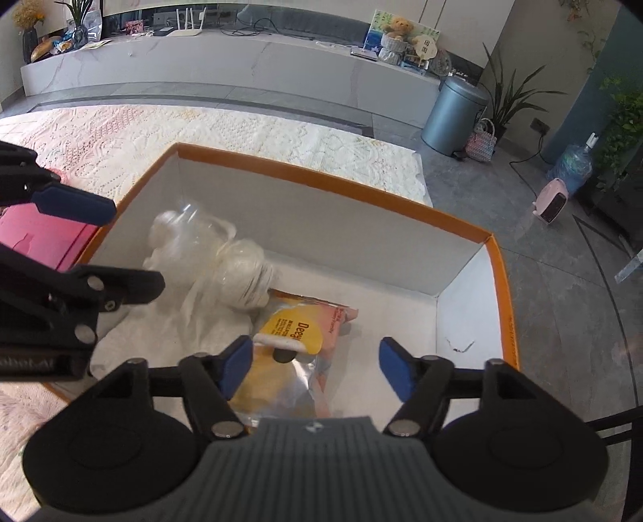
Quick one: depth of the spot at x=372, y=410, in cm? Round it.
24 centimetres or so.
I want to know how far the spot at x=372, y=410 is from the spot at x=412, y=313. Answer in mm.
Just about 110 millimetres.
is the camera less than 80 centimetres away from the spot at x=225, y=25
No
